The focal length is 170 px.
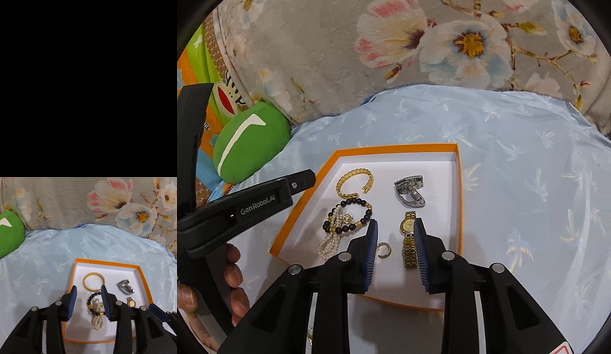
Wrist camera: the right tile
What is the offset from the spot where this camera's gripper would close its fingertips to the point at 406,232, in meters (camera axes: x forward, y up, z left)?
(0.045, -0.016, -0.010)

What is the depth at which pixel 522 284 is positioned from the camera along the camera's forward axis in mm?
99

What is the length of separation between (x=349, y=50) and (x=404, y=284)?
17.94 inches

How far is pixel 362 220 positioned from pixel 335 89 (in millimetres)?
392

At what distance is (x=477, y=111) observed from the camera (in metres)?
0.273

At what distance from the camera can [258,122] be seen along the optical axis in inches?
16.22

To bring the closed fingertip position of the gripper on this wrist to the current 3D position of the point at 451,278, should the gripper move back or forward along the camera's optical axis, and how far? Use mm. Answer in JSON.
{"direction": "back", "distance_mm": 67}

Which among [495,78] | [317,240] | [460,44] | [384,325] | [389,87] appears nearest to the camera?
[384,325]

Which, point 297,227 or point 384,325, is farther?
point 297,227

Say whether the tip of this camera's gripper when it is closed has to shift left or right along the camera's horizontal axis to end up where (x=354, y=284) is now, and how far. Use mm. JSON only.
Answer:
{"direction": "left", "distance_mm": 19}

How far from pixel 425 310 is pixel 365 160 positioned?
0.773 ft

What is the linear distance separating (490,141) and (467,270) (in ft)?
0.779

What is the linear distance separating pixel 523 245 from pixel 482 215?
2.39 inches

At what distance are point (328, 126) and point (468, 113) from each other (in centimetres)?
34.4

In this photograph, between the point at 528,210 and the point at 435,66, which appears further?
the point at 435,66

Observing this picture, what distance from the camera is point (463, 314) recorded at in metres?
0.043

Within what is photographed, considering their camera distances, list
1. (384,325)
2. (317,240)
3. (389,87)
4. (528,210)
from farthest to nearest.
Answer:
1. (389,87)
2. (317,240)
3. (528,210)
4. (384,325)

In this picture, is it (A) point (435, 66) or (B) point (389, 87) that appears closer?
(A) point (435, 66)

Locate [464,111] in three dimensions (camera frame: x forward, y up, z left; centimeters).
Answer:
(28.0, 13.7, -13.2)

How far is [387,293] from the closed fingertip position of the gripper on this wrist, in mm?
66

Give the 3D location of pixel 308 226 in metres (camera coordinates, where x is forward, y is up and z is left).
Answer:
(0.210, -0.061, 0.122)

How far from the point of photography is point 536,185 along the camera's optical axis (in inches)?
6.59

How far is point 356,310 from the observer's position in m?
0.122

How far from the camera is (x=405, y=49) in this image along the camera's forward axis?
286 millimetres

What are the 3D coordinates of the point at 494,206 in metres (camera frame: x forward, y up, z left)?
(0.170, -0.027, -0.116)

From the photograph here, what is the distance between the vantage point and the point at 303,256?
175 millimetres

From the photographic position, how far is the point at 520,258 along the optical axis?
119mm
